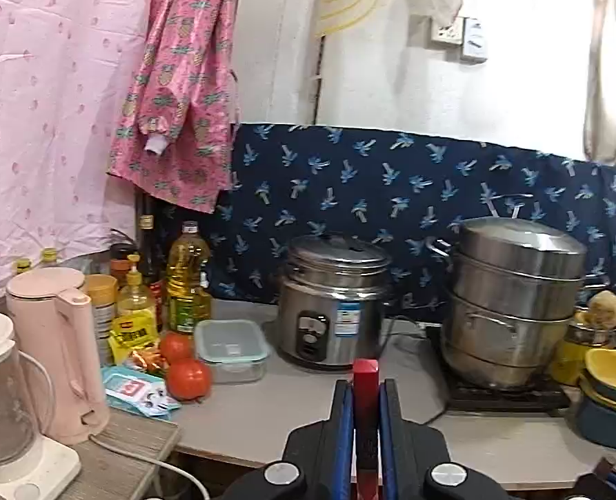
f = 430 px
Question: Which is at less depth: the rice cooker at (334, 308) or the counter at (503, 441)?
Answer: Closer: the counter

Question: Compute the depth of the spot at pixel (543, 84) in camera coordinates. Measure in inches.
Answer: 41.0 in from the camera.

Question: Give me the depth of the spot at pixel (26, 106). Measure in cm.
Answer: The camera is 64.9 cm from the spot at pixel (26, 106).

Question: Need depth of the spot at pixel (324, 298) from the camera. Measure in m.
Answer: Roughly 0.853 m from the viewpoint.

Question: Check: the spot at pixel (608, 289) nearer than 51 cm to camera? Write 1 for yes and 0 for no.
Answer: 0

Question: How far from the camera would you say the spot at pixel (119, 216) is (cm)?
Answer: The spot at pixel (119, 216) sits about 100.1 cm away.

